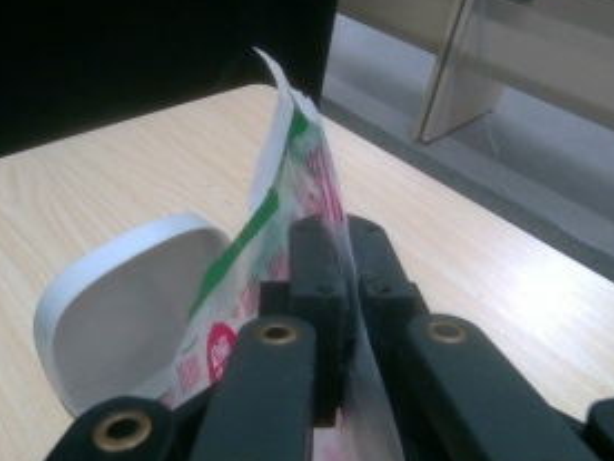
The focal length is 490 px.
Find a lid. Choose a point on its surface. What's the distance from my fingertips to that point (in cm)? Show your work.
Where the fingertips would meet: pixel (324, 248), depth ≈ 11.2 cm
Lid: pixel (112, 315), depth ≈ 15.7 cm
Forward = object depth - fingertip depth = 15.7 - 11.2 = 4.5 cm
Right of the fingertips ≈ -6.5 cm
Down from the fingertips ≈ 2.4 cm
Distance = √(forward² + right² + down²) = √(4.5² + (-6.5)² + 2.4²) = 8.3 cm
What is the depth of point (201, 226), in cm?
16.7
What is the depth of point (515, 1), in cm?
145.8
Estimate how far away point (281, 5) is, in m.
1.158
